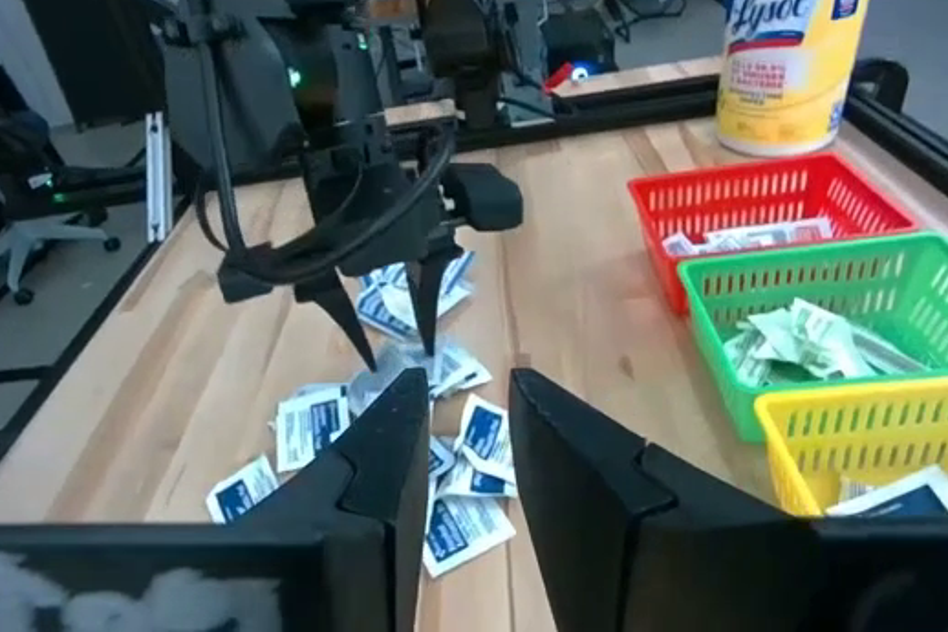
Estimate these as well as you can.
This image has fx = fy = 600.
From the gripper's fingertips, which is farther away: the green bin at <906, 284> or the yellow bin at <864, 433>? green bin
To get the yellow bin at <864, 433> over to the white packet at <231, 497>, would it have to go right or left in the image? left
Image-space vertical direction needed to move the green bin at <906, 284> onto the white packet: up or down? down
